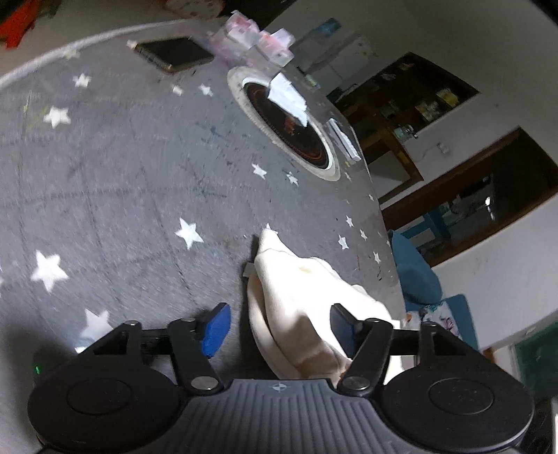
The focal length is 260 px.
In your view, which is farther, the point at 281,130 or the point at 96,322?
the point at 281,130

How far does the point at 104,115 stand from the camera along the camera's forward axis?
16.9cm

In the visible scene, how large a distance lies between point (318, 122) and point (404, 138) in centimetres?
241.3

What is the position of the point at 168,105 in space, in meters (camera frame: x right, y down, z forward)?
(-0.124, -0.156, 0.238)

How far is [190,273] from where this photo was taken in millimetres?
177

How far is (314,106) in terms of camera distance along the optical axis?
2.307 ft

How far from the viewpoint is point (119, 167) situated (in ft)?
0.54

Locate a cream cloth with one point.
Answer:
[300,307]

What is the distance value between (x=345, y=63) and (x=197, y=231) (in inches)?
183.11

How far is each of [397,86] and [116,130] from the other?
471.0 centimetres

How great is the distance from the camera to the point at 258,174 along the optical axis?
301 millimetres

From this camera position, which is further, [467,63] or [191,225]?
[467,63]

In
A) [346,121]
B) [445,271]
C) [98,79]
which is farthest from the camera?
[445,271]

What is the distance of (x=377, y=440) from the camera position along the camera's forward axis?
1.55 inches

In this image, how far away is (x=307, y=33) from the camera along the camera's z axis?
3.40 m

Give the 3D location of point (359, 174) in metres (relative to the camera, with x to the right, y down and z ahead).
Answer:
(0.214, -0.195, 0.668)

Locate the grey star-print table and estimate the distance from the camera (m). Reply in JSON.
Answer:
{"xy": [115, 182], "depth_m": 0.159}

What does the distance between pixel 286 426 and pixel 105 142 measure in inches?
8.73

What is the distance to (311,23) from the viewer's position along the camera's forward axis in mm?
3258
